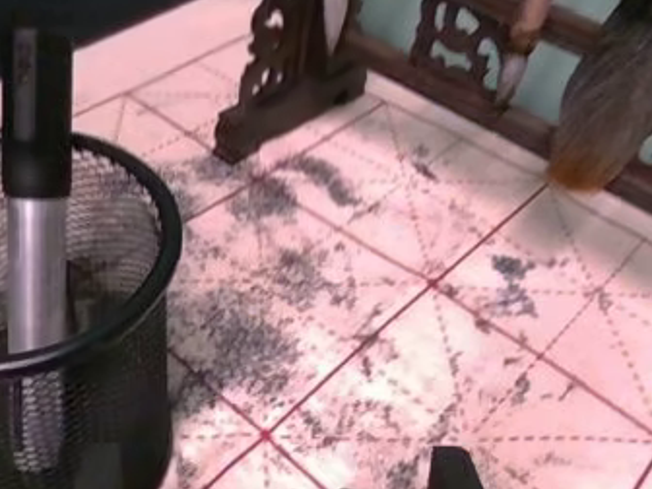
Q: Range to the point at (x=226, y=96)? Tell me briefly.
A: It's roughly 0.411 m from the lens.
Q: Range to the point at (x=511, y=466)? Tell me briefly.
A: It's roughly 0.267 m from the lens.
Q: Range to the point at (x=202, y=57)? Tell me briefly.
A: It's roughly 0.437 m from the lens.
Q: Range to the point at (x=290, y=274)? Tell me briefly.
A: It's roughly 0.319 m from the lens.
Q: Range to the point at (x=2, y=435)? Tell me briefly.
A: It's roughly 0.177 m from the lens.
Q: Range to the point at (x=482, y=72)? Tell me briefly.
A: It's roughly 0.322 m from the lens.
